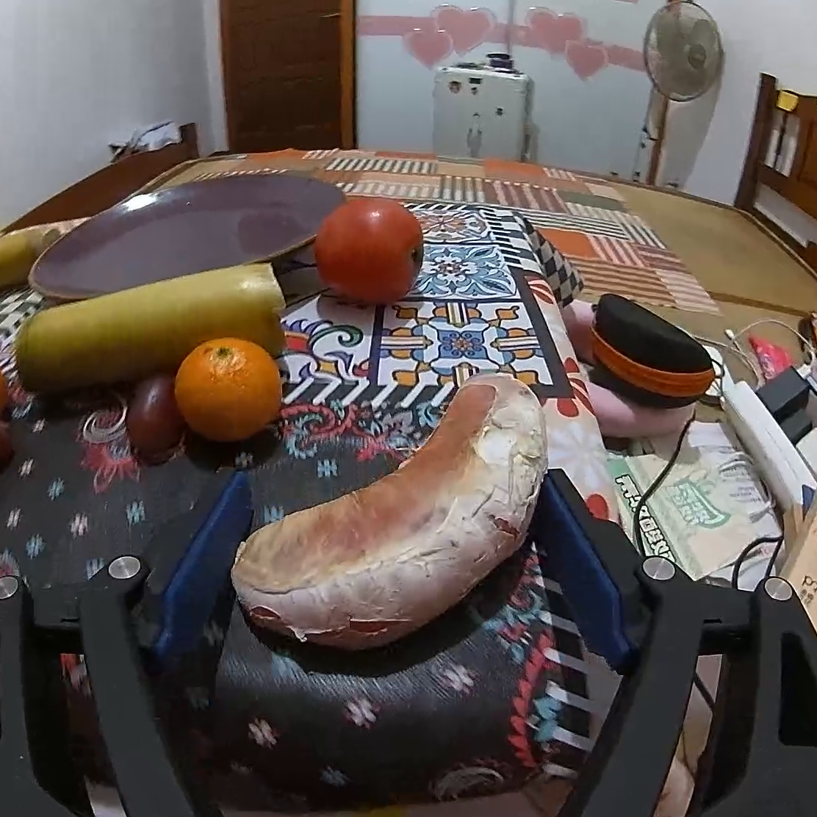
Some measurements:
I'd like to know the width of the red tomato at (370, 242).
A: 1.8 in
B: 2.9 in

A: 1.8 in

What's the camera depth reading for the power strip at (746, 414)?
A: 59.6 in
B: 13.4 in
C: 28.2 in

B: 13.4 in

Which of the red tomato at (370, 242) or the dark purple plate at (244, 219) is the shorter distance from the camera?
A: the red tomato
B: the dark purple plate

A: the red tomato

Measure how far the red tomato at (370, 242) and the power strip at (746, 414) are from each other.
A: 15.8 in
B: 9.9 in
C: 25.3 in
D: 6.2 in

A: 15.8 in

